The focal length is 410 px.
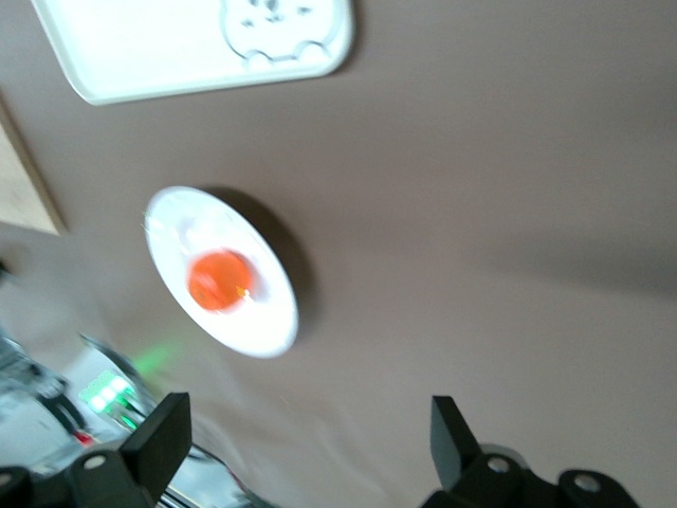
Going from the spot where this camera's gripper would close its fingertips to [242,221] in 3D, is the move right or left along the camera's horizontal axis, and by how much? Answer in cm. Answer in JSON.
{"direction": "left", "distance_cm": 8.9}

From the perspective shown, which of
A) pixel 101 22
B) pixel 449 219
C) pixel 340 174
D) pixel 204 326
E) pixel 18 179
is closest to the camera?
pixel 449 219

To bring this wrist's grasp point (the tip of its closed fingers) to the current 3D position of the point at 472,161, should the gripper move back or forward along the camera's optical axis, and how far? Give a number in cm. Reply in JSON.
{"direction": "forward", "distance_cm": 13.5}

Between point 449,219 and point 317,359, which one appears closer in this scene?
point 449,219

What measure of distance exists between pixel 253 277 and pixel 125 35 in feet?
0.928

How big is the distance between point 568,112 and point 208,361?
24.28 inches

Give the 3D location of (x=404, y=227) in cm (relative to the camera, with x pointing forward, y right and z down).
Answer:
(35.5, 5.5, -2.5)

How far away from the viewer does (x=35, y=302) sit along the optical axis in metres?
1.022

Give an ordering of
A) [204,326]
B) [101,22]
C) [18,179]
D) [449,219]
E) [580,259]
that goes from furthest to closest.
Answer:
[18,179] → [204,326] → [101,22] → [449,219] → [580,259]

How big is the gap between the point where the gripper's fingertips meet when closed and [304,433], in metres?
0.513

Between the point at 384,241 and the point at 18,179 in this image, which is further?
the point at 18,179

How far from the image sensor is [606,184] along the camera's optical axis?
0.261 meters

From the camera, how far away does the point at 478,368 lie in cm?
38.9

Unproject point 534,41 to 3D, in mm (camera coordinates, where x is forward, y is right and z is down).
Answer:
(244, 117, -129)

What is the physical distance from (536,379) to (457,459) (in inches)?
11.38

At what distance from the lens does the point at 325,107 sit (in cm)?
33.9

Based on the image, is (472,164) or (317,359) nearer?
(472,164)

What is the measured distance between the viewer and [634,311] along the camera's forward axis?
0.290 metres

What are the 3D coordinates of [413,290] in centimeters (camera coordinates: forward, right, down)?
(38.4, 6.7, 3.3)

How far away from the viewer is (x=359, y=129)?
333mm

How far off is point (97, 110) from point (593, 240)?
0.550m

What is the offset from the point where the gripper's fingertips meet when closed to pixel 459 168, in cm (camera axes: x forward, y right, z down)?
(14.2, 9.9, -12.5)

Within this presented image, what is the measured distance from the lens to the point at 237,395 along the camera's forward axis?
2.232ft

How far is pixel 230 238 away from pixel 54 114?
0.331 metres

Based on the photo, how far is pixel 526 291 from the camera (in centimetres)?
32.6

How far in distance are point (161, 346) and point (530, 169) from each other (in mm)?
695

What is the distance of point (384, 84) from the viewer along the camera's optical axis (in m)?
0.303
